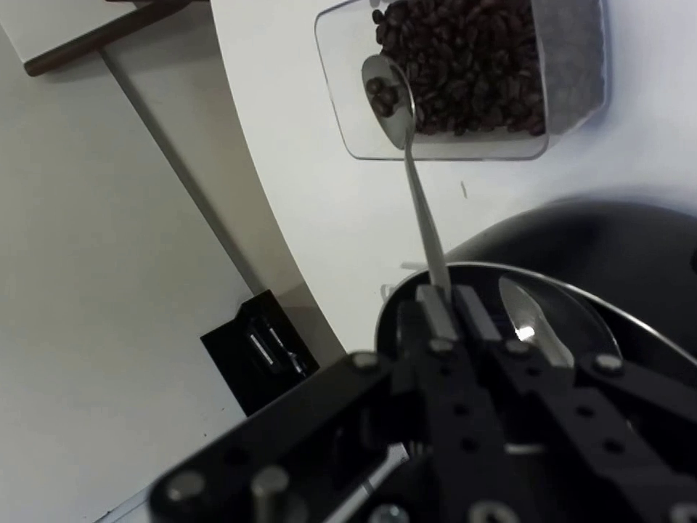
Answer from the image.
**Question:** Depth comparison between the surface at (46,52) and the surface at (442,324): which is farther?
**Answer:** the surface at (46,52)

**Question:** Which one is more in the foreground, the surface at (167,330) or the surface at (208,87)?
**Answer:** the surface at (167,330)

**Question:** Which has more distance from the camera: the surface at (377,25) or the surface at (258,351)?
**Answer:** the surface at (258,351)

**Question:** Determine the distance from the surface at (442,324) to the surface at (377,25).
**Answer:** 0.26 meters

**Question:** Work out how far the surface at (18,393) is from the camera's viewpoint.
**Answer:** 1.08 meters

